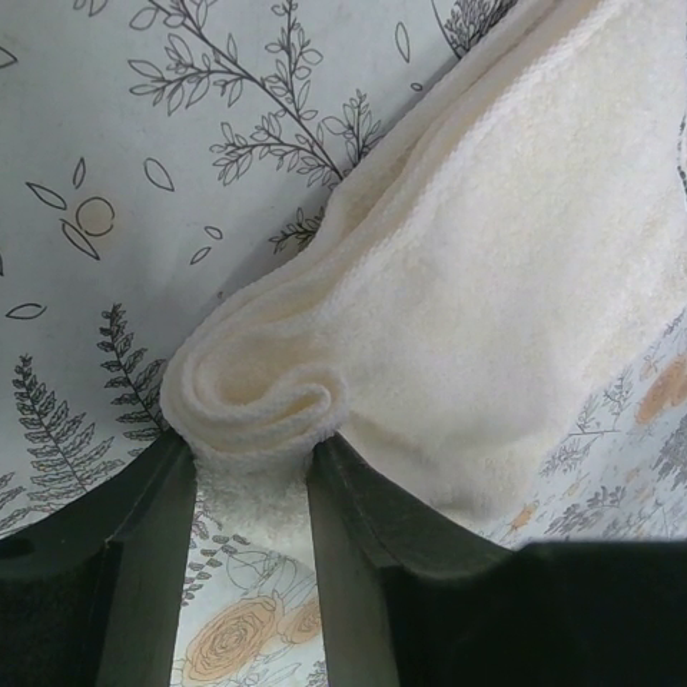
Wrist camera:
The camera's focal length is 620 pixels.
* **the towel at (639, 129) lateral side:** Right
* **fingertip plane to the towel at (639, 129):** 0.086 meters
